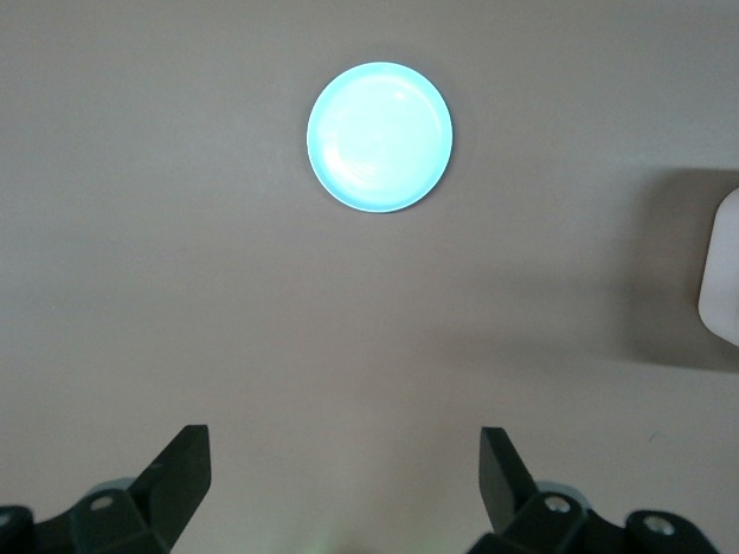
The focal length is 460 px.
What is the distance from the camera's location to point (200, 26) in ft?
1.986

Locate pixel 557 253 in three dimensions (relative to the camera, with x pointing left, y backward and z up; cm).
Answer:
(-24.7, -60.0, 3.0)

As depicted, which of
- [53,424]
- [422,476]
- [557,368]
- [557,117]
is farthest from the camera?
[53,424]

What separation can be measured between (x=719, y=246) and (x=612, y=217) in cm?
12.3

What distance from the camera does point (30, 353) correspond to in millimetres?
702

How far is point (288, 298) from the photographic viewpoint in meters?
0.647

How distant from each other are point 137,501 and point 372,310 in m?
0.528

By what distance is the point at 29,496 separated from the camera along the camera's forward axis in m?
0.740

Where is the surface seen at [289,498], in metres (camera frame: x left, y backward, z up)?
(0.122, -0.693, -0.338)

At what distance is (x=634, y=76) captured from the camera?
0.559 m

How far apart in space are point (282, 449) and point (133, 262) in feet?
1.149

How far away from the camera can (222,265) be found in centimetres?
65.0

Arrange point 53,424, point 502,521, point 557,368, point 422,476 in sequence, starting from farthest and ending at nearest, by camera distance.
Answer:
1. point 53,424
2. point 422,476
3. point 557,368
4. point 502,521

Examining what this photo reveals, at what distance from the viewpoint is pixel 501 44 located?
0.570 m

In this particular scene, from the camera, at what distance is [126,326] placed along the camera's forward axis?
0.679m

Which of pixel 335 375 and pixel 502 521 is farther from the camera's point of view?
pixel 335 375

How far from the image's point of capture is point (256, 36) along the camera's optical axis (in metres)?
0.600

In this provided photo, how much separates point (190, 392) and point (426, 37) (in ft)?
1.951

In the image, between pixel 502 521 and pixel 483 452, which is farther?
pixel 483 452

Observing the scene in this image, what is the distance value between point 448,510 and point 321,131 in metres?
0.566

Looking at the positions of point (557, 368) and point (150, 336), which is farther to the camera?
point (150, 336)

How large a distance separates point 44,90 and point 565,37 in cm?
70.1

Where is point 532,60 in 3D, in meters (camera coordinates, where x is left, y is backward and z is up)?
(-0.203, -0.569, 0.270)
